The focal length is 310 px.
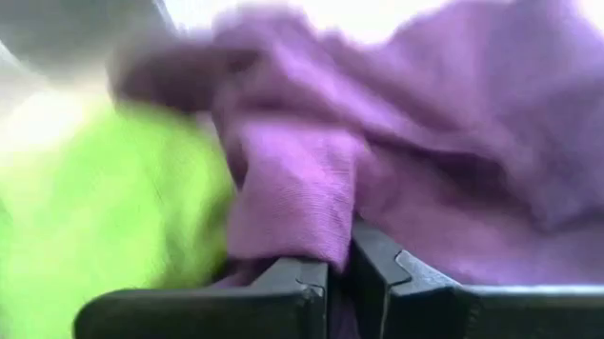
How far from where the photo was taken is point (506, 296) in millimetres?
34

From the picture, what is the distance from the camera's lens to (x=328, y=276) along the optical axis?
2.80 inches

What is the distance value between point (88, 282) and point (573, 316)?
13.2 centimetres

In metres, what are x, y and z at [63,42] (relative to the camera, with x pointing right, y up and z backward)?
(-0.220, 0.117, -0.287)

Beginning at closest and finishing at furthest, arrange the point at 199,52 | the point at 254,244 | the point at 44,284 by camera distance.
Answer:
the point at 254,244, the point at 44,284, the point at 199,52

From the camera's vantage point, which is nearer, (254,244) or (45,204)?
(254,244)

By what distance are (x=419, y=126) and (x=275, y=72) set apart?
0.205 feet

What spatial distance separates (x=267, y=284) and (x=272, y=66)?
0.084 meters

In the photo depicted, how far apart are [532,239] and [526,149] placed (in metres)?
0.036

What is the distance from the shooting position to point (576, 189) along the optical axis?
0.386ft

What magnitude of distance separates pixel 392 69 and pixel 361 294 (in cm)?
9.5

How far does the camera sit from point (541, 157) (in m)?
0.122

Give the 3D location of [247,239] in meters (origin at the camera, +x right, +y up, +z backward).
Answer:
(-0.015, -0.019, -0.085)

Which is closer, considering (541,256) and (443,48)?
(541,256)

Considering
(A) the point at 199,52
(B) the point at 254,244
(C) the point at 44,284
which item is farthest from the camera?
(A) the point at 199,52

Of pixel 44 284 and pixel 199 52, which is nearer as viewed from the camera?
pixel 44 284

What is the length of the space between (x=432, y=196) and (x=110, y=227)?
12.7 centimetres

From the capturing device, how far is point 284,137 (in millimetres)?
101

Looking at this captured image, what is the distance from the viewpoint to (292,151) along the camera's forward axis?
0.094 m

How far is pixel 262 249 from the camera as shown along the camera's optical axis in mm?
80

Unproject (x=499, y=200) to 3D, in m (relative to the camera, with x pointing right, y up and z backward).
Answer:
(0.082, -0.013, -0.125)

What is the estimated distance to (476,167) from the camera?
12.3cm

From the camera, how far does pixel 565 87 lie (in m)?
0.121
